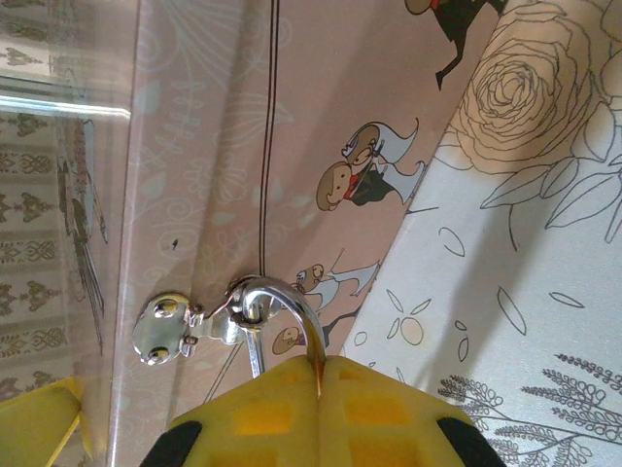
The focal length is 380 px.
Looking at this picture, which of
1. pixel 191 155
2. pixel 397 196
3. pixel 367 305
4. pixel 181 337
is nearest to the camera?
pixel 191 155

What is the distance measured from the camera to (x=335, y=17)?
0.070 metres

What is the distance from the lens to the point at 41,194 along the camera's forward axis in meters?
0.618

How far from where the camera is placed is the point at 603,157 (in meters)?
0.082

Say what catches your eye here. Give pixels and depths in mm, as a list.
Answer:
- silver hasp (175, 325): 87 mm
- padlock (298, 302): 88 mm
- pink box (194, 146): 67 mm

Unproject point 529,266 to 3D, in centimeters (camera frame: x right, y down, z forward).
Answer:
(5.5, 0.8, 9.6)

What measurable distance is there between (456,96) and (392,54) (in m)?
0.031

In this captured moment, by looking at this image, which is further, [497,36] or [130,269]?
[497,36]

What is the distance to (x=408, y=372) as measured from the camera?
0.128 metres

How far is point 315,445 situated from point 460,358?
0.232 feet

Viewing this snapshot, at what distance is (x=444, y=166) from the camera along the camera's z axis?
0.113m

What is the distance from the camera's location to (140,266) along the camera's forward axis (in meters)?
0.074

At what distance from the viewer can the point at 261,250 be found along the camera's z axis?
0.304 ft

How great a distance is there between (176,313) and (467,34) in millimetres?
98

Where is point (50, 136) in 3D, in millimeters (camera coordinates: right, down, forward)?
(-446, -163, 633)

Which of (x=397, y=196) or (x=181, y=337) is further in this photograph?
(x=397, y=196)

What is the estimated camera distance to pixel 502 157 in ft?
0.326

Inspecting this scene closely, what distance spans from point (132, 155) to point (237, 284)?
0.133 ft
